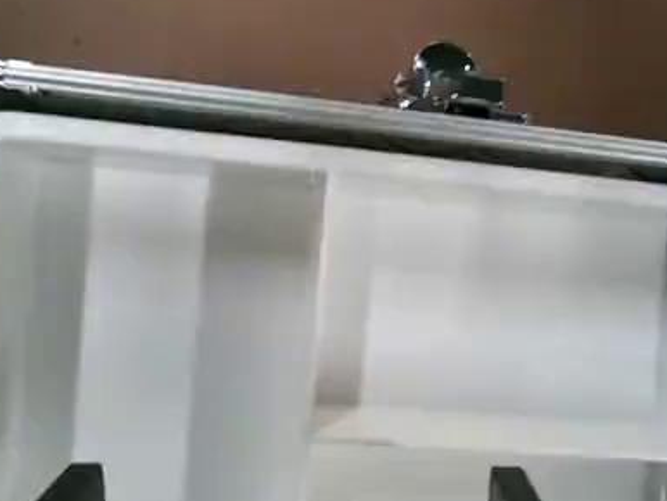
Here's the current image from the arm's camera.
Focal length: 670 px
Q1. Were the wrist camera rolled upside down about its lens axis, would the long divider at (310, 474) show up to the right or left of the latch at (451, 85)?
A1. right

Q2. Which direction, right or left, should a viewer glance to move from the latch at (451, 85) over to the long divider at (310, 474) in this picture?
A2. left

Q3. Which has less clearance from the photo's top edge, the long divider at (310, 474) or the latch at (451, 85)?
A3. the latch

